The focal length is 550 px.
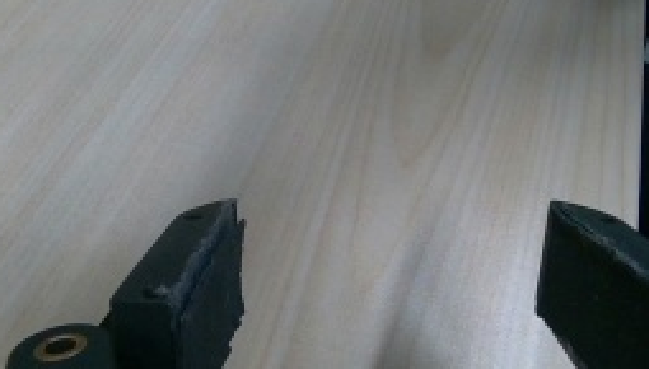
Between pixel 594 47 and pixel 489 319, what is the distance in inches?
4.28

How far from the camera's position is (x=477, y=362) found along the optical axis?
4.91 inches

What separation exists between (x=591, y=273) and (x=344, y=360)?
0.195 ft

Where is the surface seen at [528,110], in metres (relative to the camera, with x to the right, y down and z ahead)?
(0.062, -0.022, 0.166)

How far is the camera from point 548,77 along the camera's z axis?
17.5 cm

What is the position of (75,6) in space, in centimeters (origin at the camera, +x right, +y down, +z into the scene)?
(-7.3, -5.3, 16.6)

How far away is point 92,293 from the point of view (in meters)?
0.124

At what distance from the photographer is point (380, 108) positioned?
0.160 m

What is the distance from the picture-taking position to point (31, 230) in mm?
130

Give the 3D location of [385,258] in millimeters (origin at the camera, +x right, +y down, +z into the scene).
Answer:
(15, 18, 136)

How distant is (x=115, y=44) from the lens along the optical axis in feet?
0.527

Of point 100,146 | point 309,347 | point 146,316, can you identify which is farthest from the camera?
point 100,146

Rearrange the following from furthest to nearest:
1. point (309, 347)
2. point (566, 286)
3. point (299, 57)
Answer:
point (299, 57), point (309, 347), point (566, 286)

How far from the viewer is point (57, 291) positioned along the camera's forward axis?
0.123m

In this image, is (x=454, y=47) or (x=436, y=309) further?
(x=454, y=47)

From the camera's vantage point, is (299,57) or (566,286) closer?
(566,286)

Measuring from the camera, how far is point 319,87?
161 mm

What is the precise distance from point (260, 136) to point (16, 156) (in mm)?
61

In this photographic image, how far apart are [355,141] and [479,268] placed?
48 mm

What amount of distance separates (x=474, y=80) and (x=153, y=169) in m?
0.098

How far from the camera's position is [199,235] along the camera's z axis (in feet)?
0.276

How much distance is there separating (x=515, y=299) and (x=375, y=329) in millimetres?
37

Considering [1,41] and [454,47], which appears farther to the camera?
[454,47]
